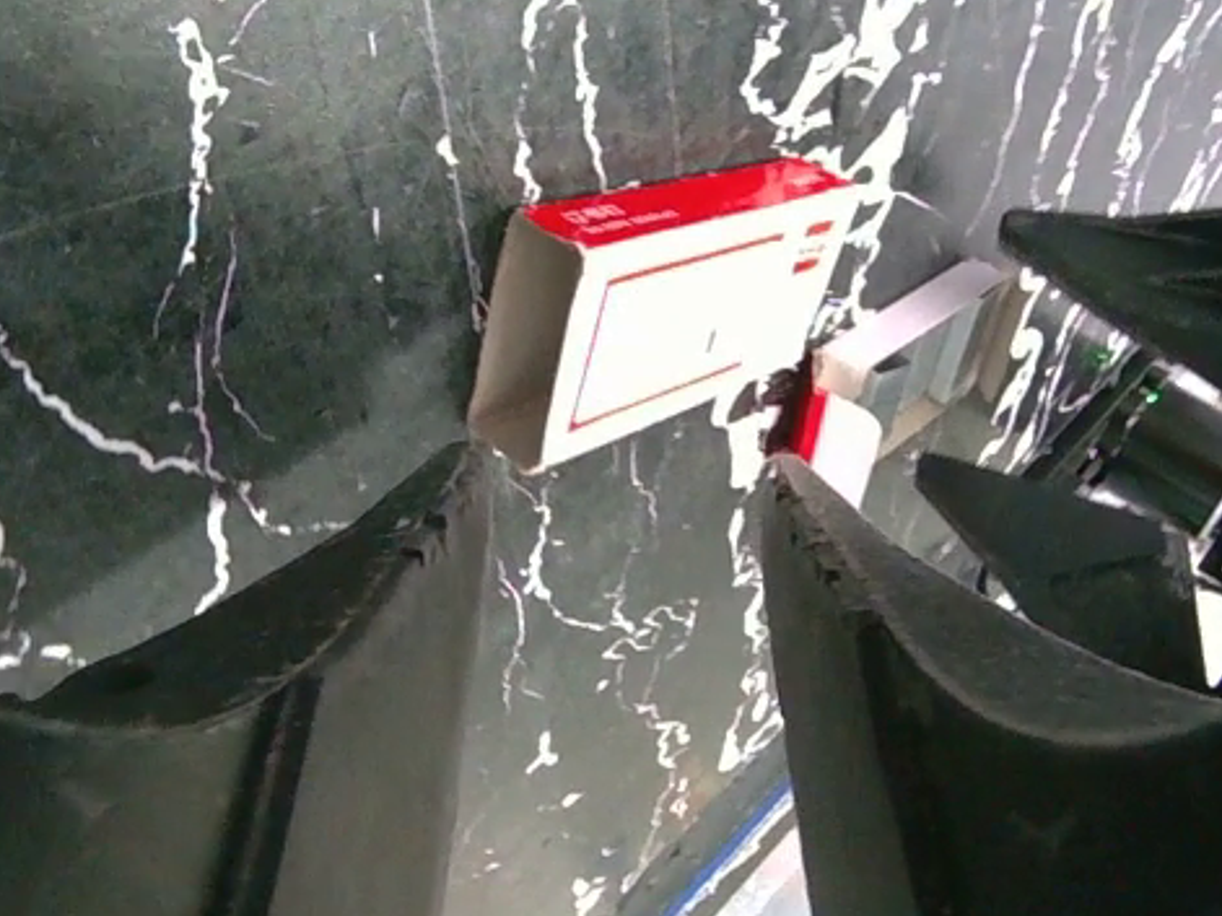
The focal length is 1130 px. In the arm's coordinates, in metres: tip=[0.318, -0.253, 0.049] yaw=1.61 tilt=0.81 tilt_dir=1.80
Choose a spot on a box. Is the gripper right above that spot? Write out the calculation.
Box: at (662, 278)
Spot straight below the gripper: (522, 395)
Error right in the image ≈ 0.023 m
Error up in the image ≈ 0.011 m
Image right, in the arm's axes = (cos(yaw), sin(yaw)) = (cos(1.61), sin(1.61)) = (-0.039, 0.999)
Image up, in the arm's axes = (-sin(yaw), cos(yaw)) = (-0.999, -0.039)
Move = error right × image right + error up × image up = 0.023 × (-0.039, 0.999) + 0.011 × (-0.999, -0.039) = (-0.012, 0.023) m
Goal = tip + move = (0.318, -0.253) + (-0.012, 0.023) = (0.306, -0.230) m
Length of the move = √((-0.012)² + 0.023²) = 0.026 m
Lined up (within 0.02 m)? 0.026 ≥ 0.02, so no
